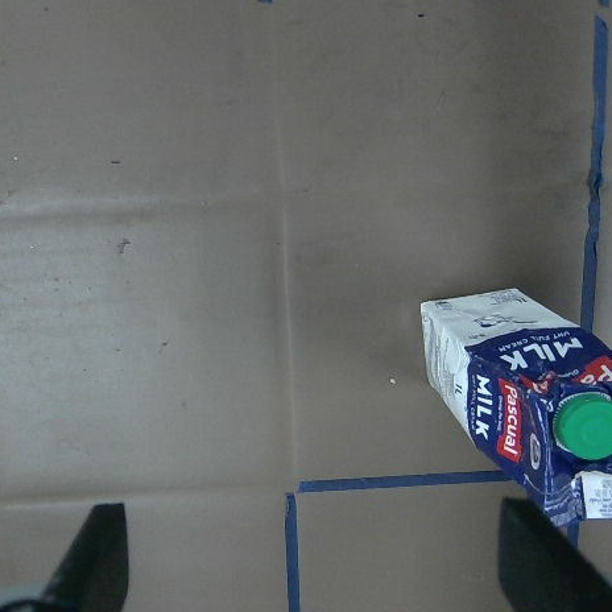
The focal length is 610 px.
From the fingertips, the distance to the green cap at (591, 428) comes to 7.6 in.
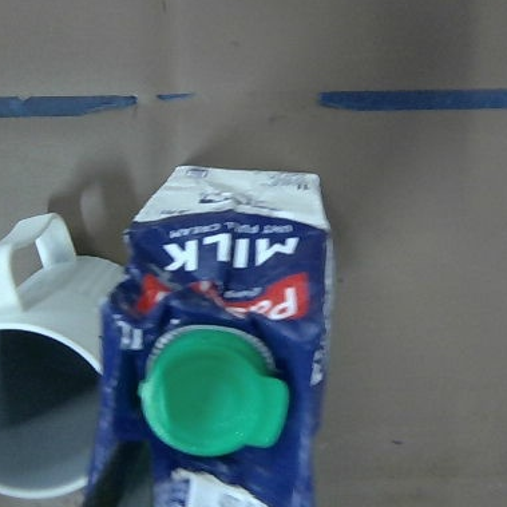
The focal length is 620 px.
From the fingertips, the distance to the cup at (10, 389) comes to 8.2 in.
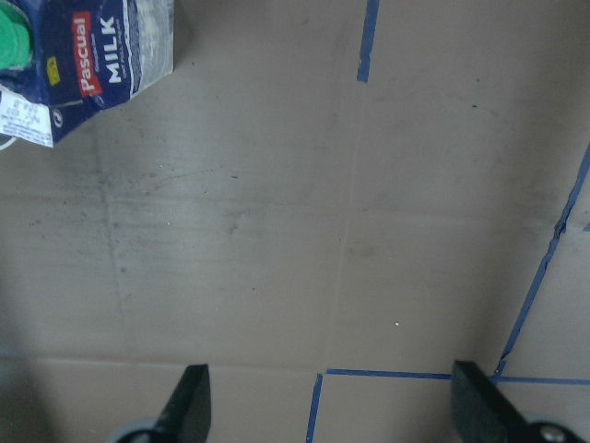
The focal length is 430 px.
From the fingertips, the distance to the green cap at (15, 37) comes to 8.0 in.
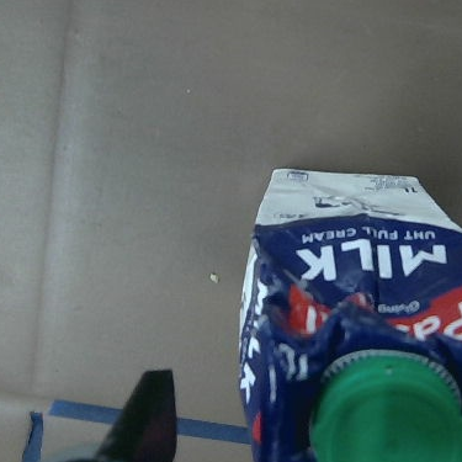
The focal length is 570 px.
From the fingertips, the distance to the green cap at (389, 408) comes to 2.0 in.
